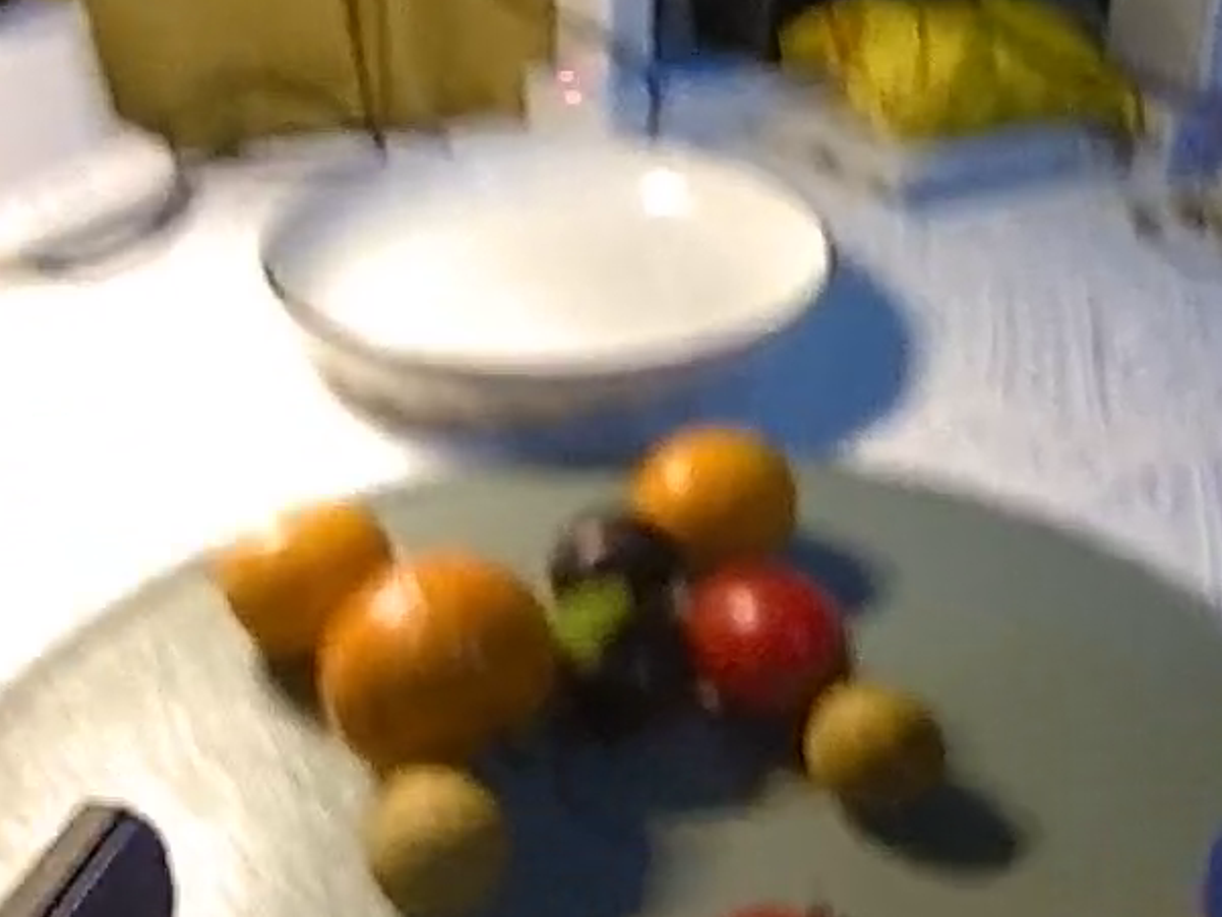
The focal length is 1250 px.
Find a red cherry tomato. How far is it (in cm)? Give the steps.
Location: (765, 633)
Edge pixels: (708, 686), (815, 586)
Apparent span = sqrt((815 - 708)^2 + (686 - 586)^2) = 146 px
True span ≈ 2.8 cm
Depth = focal length * true span / apparent span = 1250 * 2.8 / 146 = 24.0 cm
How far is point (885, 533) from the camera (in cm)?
30.4
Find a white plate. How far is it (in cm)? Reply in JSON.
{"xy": [493, 283], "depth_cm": 40.3}
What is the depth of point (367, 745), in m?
0.21
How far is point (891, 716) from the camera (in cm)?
22.1
